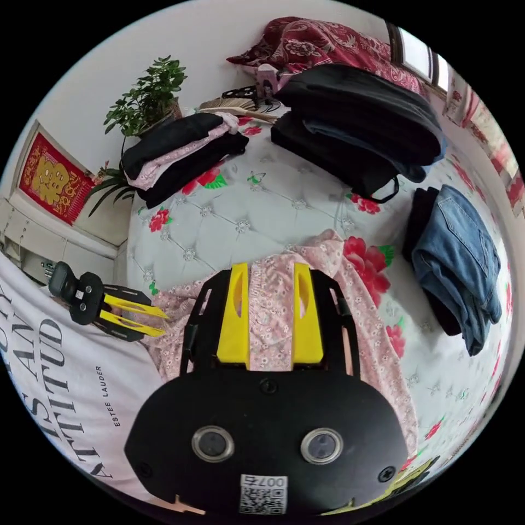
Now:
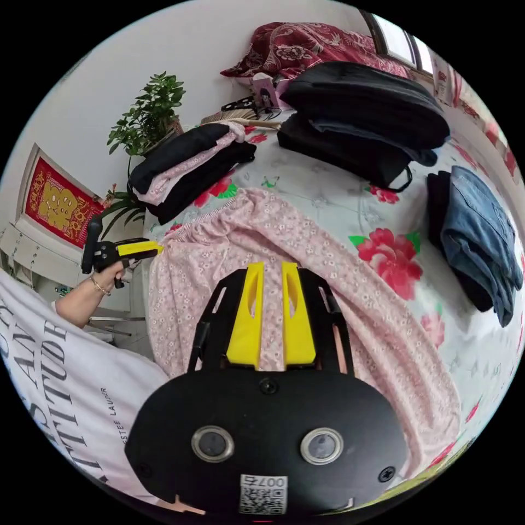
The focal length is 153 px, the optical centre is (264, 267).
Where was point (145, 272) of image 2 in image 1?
[130, 253]
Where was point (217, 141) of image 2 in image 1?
[210, 132]
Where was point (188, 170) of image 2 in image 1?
[178, 158]
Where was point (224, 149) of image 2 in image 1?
[216, 140]
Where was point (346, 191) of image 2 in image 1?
[327, 196]
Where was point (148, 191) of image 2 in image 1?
[138, 177]
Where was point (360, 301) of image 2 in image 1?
hidden
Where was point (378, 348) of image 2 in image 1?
hidden
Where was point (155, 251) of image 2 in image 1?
moved
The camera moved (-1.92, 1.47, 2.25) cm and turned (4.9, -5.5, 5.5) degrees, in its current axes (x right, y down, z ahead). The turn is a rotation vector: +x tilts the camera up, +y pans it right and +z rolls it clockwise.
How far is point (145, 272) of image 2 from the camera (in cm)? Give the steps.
In image 1: (130, 253)
Lens distortion: too large to triangulate
Estimated depth ≈ 33.5 cm
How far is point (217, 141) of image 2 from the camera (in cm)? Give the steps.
In image 1: (210, 132)
Lens distortion: too large to triangulate
Estimated depth ≈ 27.8 cm
